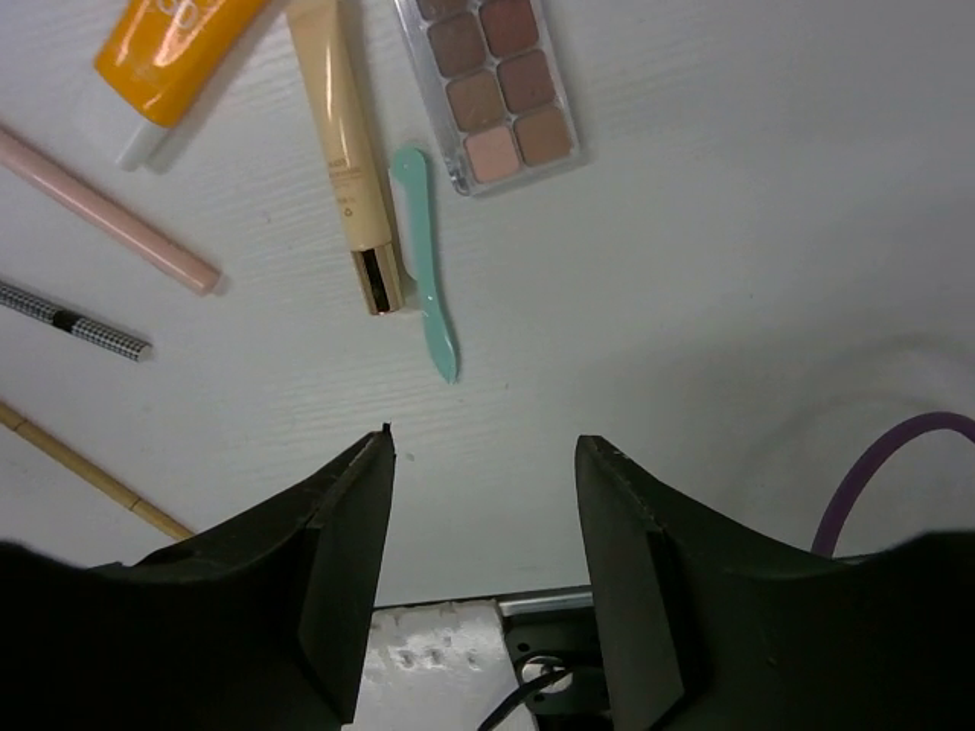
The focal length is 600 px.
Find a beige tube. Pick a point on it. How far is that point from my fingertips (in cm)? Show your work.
Where the fingertips would meet: at (482, 447), depth ≈ 14.9 cm
Beige tube: at (316, 34), depth ≈ 22.4 cm
Forward = object depth - fingertip depth = 22.4 - 14.9 = 7.5 cm
Right of the fingertips ≈ -6.3 cm
Down from the fingertips ≈ -14.5 cm
Total distance = √(forward² + right² + down²) = √(7.5² + (-6.3)² + (-14.5)²) = 17.5 cm
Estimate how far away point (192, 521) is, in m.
0.333
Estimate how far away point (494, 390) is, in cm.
28.0
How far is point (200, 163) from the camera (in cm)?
25.7
